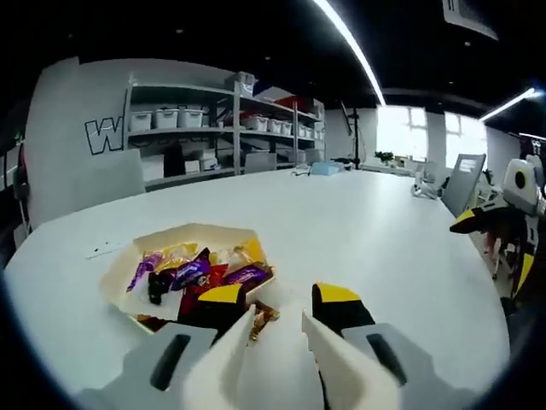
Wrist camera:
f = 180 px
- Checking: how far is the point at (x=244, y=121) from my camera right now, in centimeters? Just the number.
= 270.4
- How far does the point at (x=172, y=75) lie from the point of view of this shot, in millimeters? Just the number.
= 1787
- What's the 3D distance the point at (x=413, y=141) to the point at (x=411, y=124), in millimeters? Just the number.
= 524
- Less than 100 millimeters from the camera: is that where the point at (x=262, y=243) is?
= nope
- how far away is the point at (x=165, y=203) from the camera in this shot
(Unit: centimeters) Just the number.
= 52.4
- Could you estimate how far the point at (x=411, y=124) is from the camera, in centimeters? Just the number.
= 378.7
